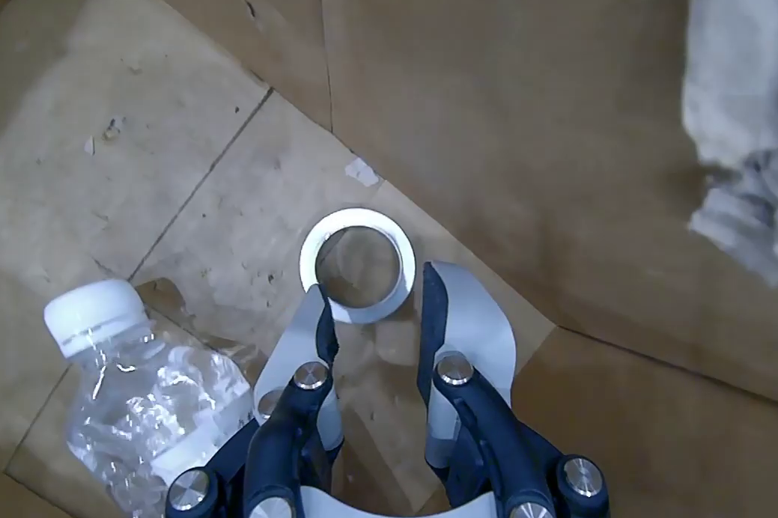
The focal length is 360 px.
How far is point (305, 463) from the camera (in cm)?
7.3
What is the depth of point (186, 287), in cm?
16.2
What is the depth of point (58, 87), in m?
0.145
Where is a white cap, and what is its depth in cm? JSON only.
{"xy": [89, 314], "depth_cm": 12.5}
